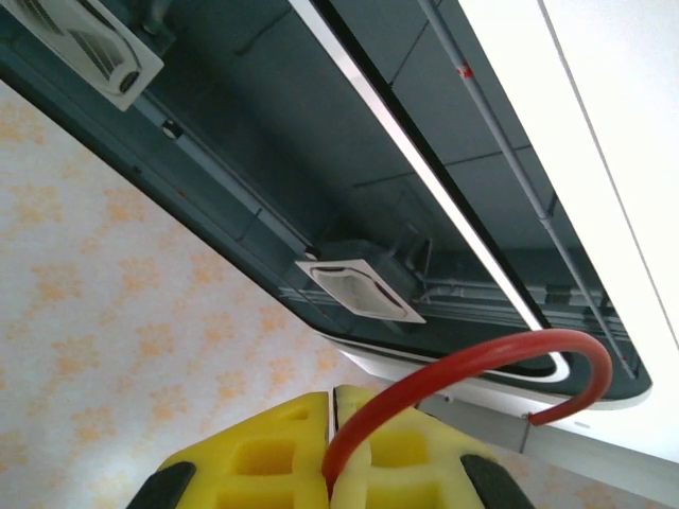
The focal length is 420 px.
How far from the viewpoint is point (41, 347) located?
492 millimetres

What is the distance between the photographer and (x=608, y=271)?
188.4 cm

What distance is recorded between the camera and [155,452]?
0.575 meters

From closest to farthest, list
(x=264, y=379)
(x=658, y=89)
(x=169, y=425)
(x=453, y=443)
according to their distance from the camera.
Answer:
(x=453, y=443) → (x=169, y=425) → (x=264, y=379) → (x=658, y=89)

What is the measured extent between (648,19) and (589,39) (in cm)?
12.8

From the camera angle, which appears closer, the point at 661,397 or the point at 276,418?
the point at 276,418

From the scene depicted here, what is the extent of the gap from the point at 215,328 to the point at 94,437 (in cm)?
20.4

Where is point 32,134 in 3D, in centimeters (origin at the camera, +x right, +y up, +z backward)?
(-35.3, 14.2, -48.2)

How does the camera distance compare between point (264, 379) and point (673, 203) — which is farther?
point (673, 203)

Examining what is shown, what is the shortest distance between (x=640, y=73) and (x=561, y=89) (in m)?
0.194

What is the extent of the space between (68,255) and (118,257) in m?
0.056

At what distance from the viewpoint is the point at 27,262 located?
481mm

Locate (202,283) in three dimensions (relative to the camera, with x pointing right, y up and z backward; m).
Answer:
(-0.196, -0.042, -0.617)

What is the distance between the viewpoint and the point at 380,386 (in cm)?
86.5

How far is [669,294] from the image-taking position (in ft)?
6.060

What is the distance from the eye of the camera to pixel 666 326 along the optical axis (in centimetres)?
202.8

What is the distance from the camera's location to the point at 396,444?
0.072 metres

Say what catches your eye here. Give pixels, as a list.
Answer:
- red cable (499, 348)
